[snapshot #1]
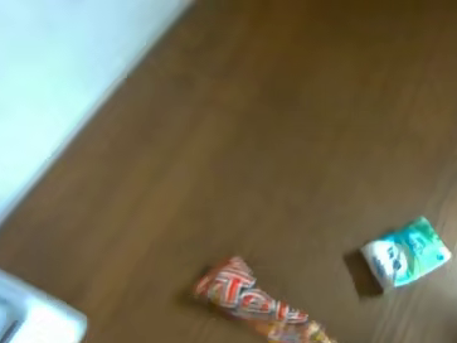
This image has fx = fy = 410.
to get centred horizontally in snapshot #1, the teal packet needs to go left.
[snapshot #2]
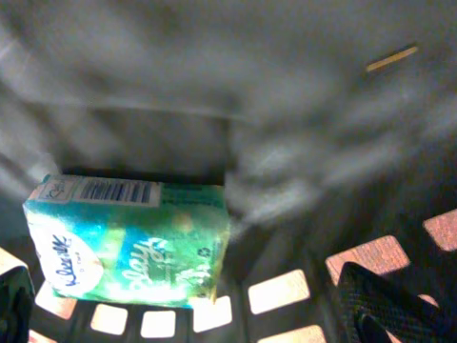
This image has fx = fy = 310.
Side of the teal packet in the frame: left.
